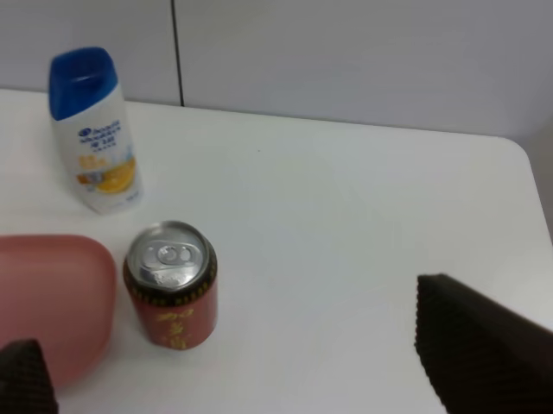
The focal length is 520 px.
Estimate how far from the lens the spot at pixel (492, 118) is.
=> 60.3 cm
Determine the distance from the spot at pixel (148, 157) to the spot at pixel (484, 77).
=> 36.0 cm
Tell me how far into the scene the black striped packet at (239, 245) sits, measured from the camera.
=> no black striped packet in this image
Find the plate. Give the pixel, then the depth in cm.
=> (52, 294), 44.4 cm
Point to a can, then give the depth in cm.
=> (170, 285), 33.3 cm
